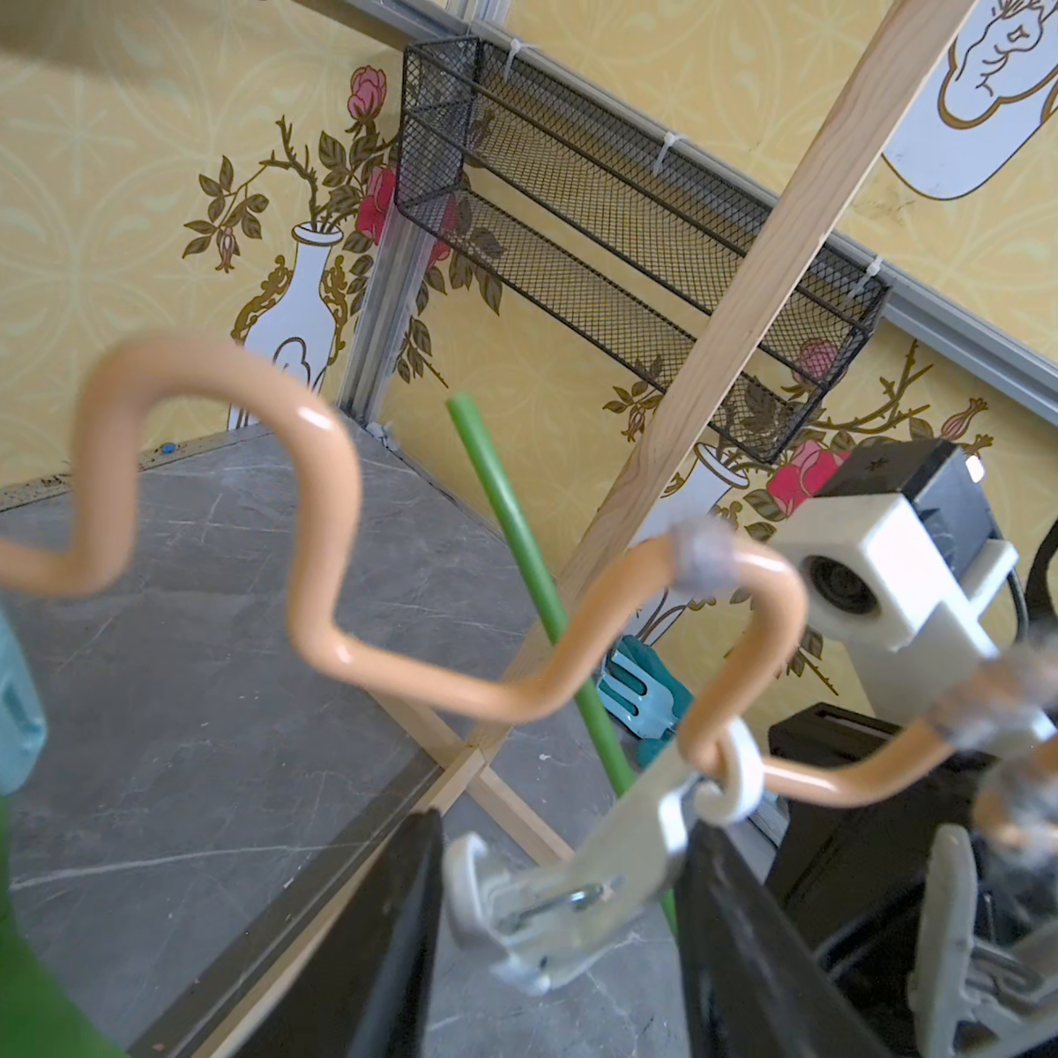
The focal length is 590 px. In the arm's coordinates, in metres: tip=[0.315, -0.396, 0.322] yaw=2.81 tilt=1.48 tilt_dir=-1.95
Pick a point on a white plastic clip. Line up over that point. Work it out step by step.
White plastic clip: at (567, 880)
Going straight down, the gripper lands at: (549, 846)
Gap right in the image ≈ 0.001 m
Gap up in the image ≈ -0.007 m
Image right, in the arm's axes = (cos(yaw), sin(yaw)) = (cos(2.81), sin(2.81)) = (-0.946, 0.326)
Image up, in the arm's axes = (-sin(yaw), cos(yaw)) = (-0.326, -0.946)
Move = gap right * image right + gap up * image up = 0.001 * (-0.946, 0.326) + (-0.007) * (-0.326, -0.946) = (0.001, 0.007) m
Target = tip + move = (0.315, -0.396) + (0.001, 0.007) = (0.316, -0.389) m
Distance to move = sqrt(0.001^2 + 0.007^2) = 0.007 m
Lined up already (within 0.02 m)? 0.007 < 0.02, so yes
